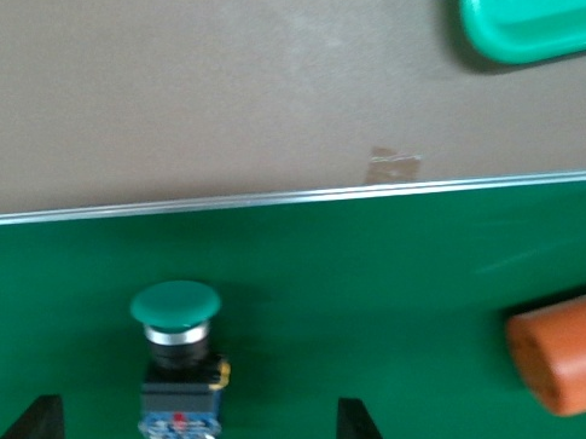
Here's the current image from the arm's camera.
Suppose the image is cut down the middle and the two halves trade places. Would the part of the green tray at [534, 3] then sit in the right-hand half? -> no
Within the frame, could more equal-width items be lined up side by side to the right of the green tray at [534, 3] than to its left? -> no
